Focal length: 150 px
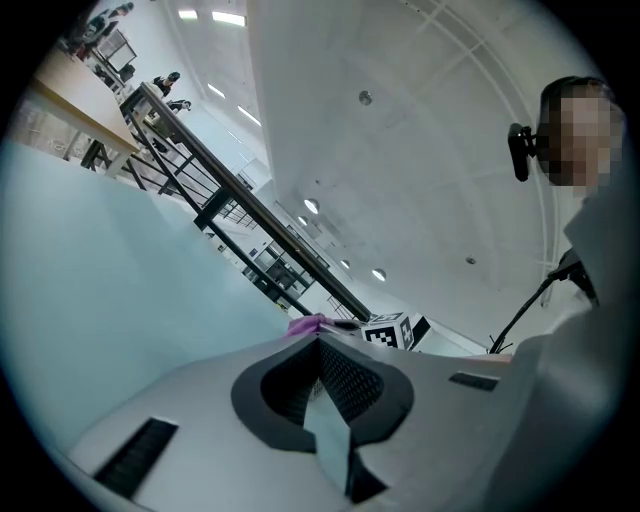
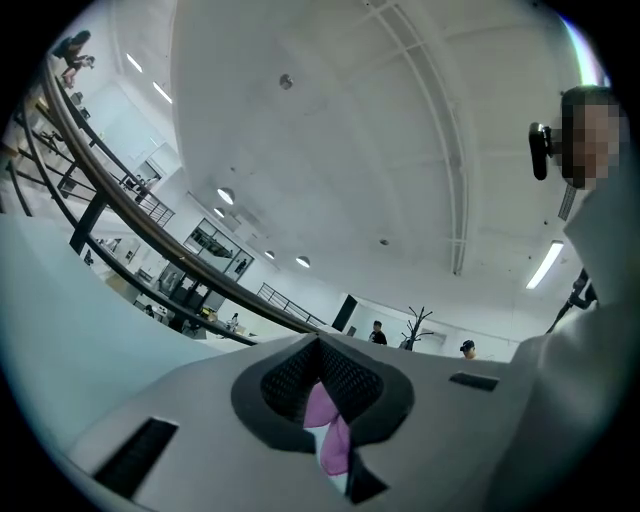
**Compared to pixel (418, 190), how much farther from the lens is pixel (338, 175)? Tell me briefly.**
About 0.57 m further away.

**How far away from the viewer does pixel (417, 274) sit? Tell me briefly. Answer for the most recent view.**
3.69 m.

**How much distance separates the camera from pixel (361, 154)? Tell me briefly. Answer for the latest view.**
Around 2.23 m.

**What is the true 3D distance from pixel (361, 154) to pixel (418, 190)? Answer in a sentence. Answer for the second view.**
I get 1.16 m.

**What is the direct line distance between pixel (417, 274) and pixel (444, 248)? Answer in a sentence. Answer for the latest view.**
It comes to 1.09 m.

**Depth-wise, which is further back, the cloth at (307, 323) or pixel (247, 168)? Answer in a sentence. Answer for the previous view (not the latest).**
Pixel (247, 168) is more distant.

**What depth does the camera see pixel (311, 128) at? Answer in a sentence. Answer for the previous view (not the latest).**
The camera is 2.72 m from pixel (311, 128).

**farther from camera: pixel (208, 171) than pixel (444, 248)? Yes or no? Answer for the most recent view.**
Yes.

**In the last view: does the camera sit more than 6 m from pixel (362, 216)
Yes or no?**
No.

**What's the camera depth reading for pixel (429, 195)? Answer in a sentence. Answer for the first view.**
It's 2.43 m away.

